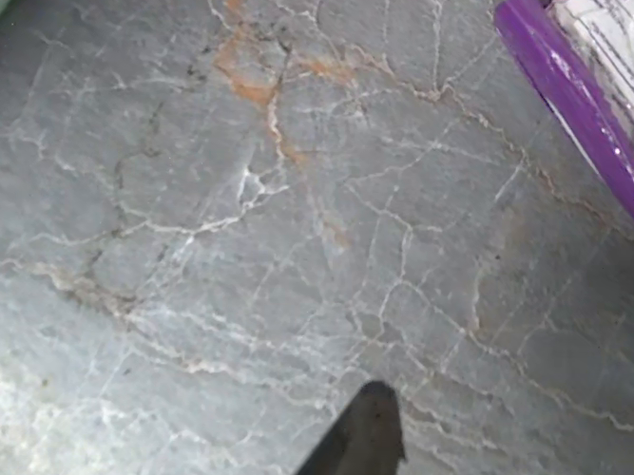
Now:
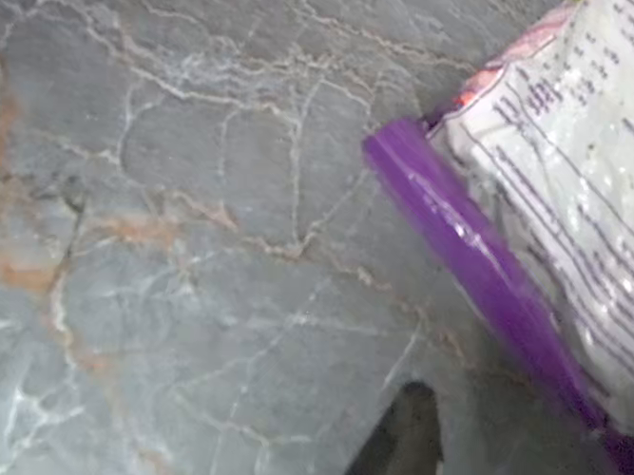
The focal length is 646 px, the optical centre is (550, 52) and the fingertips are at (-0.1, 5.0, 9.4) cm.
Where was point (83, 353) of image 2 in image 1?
[288, 149]
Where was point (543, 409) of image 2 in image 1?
[612, 232]
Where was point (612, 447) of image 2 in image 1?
out of view
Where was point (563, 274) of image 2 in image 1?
out of view
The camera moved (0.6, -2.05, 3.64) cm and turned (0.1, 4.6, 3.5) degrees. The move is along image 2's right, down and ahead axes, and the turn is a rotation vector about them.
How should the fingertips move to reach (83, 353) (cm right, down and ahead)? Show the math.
Same point in image 1: (288, 149)
Lens distortion: small
With the camera's turn undone = (288, 149) rotated by (-0.1, -4.6, -3.5) degrees = (232, 172)
Shift in y = 172 - 353 = -181 px
Pixels from centre = 172 - 52 = 120 px
Depth = (focal length * move down - pixels from centre * move ahead) / shift = (646 * (-2.05) - 120 * 3.64) / (-181) = (-1324.3 - 436.8) / (-181) = -1761.1 / (-181) = 9.7 cm
Right of the camera ≈ -7.1 cm
Down from the camera ≈ 4.3 cm
From the fingertips = (right, down, depth) - fingertips = (-7.1, 4.3, 9.7) - (-0.1, 5.0, 9.4) = (-7.0, -0.7, 0.3) cm
If I closed now, would that point be between the fingertips? no
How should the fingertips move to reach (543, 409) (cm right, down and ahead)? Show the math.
Same point in image 1: (612, 232)
Lens distortion: small
With the camera's turn undone = (612, 232) rotated by (-0.1, -4.6, -3.5) degrees = (571, 230)
Shift in y = 230 - 409 = -179 px
Pixels from centre = 230 - 52 = 178 px
Depth = (focal length * move down - pixels from centre * move ahead) / shift = (646 * (-2.05) - 178 * 3.64) / (-179) = (-1324.3 - 647.92) / (-179) = -1972.22 / (-179) = 11.0 cm
Right of the camera ≈ -0.1 cm
Down from the camera ≈ 5.7 cm
From the fingertips = (right, down, depth) - fingertips = (-0.1, 5.7, 11.0) - (-0.1, 5.0, 9.4) = (0.0, 0.7, 1.6) cm
If I closed now, would that point be between the fingertips? maybe
